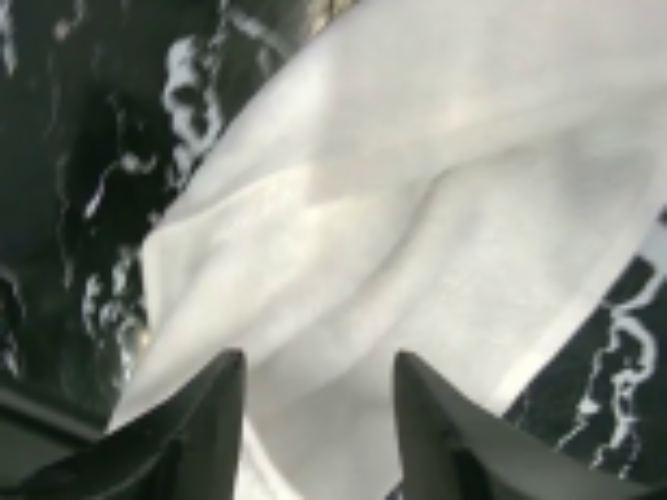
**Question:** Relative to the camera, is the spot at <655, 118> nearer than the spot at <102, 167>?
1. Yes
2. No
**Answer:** 1

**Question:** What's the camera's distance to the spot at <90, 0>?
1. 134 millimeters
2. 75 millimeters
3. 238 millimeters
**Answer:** 3

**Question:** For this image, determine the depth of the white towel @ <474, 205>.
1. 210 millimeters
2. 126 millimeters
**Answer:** 1

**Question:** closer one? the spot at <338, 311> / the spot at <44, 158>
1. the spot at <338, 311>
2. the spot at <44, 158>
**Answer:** 1

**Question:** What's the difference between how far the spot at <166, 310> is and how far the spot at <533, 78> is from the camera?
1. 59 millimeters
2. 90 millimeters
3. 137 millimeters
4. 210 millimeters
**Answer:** 2

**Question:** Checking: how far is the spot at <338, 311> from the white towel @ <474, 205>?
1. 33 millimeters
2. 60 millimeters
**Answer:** 2

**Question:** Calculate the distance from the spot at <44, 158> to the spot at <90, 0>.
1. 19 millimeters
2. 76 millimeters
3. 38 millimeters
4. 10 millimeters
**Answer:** 2

